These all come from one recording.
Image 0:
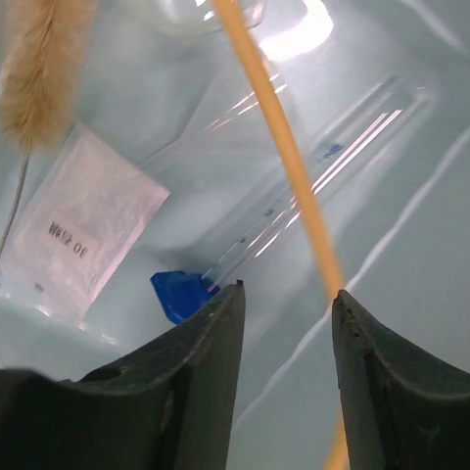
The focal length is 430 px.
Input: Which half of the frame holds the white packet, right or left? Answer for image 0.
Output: left
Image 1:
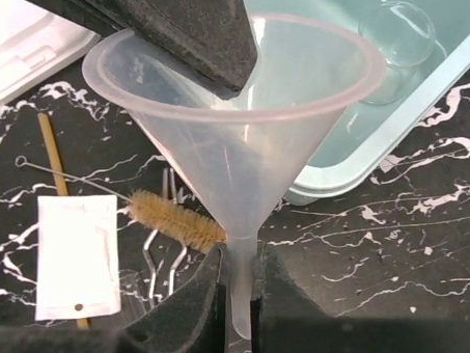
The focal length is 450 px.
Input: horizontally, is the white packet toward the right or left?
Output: left
